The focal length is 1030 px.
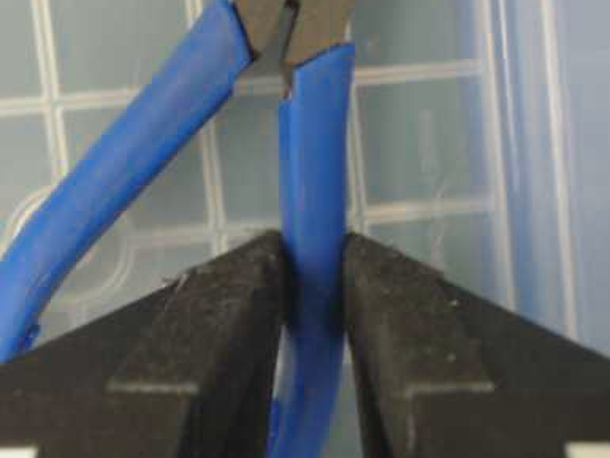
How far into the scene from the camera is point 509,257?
0.186 metres

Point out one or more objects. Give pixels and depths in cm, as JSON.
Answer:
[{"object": "nipper", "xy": [297, 100], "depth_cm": 13.8}]

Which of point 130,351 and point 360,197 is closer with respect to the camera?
point 130,351

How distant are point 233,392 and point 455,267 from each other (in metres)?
0.087

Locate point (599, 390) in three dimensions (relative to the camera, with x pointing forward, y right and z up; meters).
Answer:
(0.088, 0.025, -0.014)

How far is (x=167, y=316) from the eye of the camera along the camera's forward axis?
0.366ft

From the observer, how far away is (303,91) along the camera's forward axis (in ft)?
0.451

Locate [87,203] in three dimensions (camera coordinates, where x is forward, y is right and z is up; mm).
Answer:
(147, -31, 4)

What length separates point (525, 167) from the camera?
0.185 metres

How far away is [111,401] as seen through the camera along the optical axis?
0.087m

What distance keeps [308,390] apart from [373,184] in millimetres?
48

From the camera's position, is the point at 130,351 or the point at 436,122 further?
the point at 436,122

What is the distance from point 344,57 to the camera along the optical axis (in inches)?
5.46

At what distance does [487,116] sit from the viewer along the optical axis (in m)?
0.184

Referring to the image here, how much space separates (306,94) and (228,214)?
0.051 metres

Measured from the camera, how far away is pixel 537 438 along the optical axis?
0.267ft
